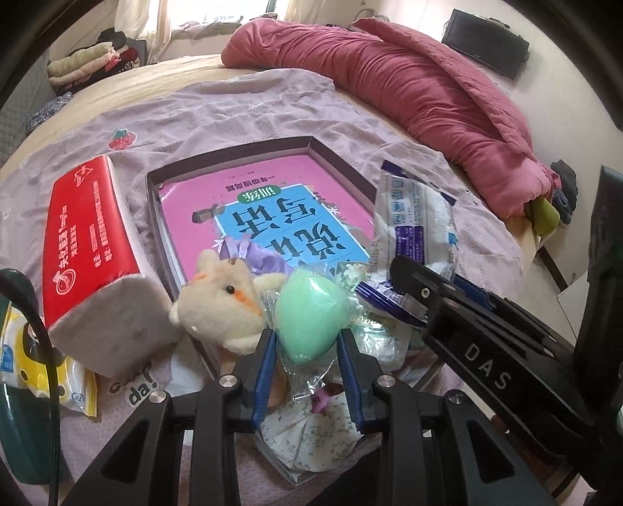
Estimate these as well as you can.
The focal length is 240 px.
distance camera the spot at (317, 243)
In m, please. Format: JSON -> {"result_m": 0.227}
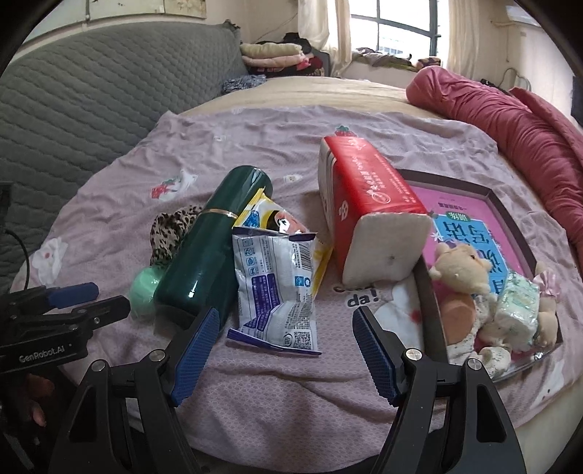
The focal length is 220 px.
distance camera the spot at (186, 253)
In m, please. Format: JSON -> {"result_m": 0.174}
